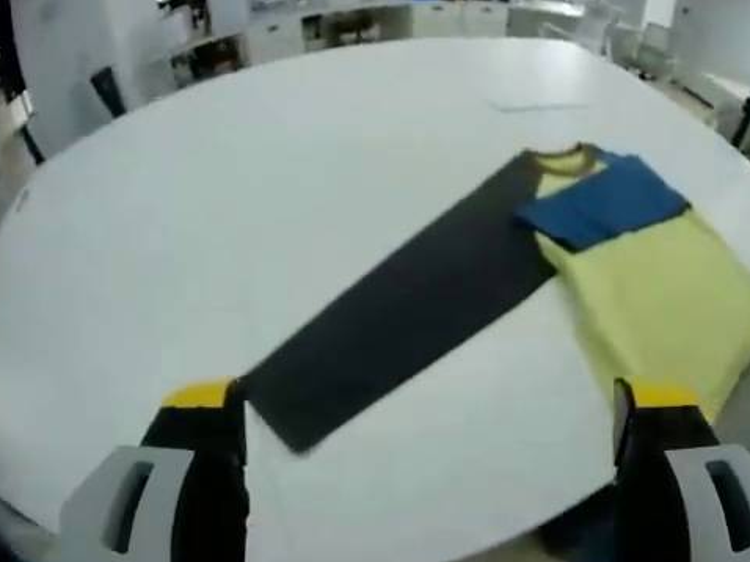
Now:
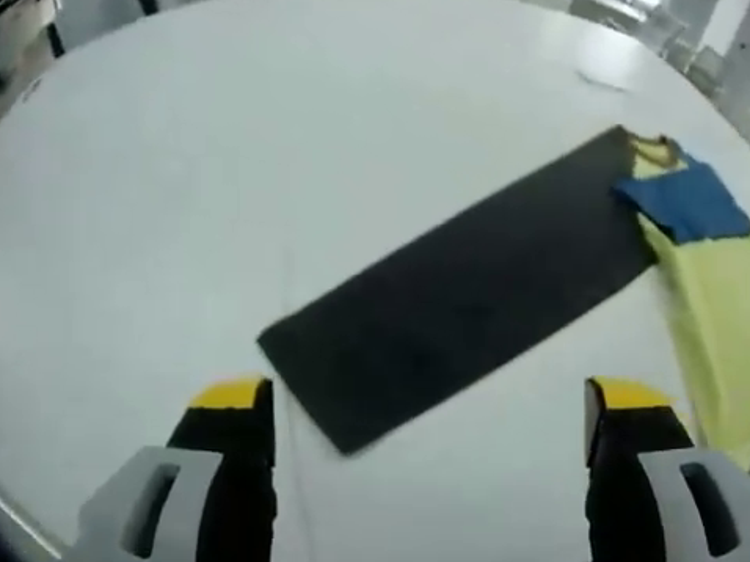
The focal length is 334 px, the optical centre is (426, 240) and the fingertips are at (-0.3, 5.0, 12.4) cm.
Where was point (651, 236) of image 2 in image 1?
[547, 251]
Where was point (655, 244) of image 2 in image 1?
[550, 257]
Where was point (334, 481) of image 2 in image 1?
[294, 476]
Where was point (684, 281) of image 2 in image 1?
[582, 287]
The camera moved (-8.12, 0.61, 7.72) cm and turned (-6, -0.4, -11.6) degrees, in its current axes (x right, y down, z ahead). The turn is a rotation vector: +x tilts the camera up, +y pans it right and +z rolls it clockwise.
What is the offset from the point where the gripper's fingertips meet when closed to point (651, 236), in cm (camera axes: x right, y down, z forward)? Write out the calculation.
Match in image 1: (547, 251)
Lens distortion: too large to triangulate
Estimated depth ~ 26.3 cm
Right of the camera ~ 21.3 cm
Down from the camera ~ -0.4 cm
From the fingertips = (right, down, depth) - fingertips = (21.3, -0.4, 26.3) - (-0.3, 5.0, 12.4) = (21.6, -5.4, 13.9) cm
Would the fingertips close on that exact spot? no
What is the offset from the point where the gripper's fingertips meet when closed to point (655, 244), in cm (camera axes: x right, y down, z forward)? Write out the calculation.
Match in image 1: (550, 257)
Lens distortion: too large to triangulate
Estimated depth ~ 25.9 cm
Right of the camera ~ 21.4 cm
Down from the camera ~ 0.4 cm
From the fingertips = (right, down, depth) - fingertips = (21.4, 0.4, 25.9) - (-0.3, 5.0, 12.4) = (21.7, -4.6, 13.5) cm
Would the fingertips close on that exact spot? no
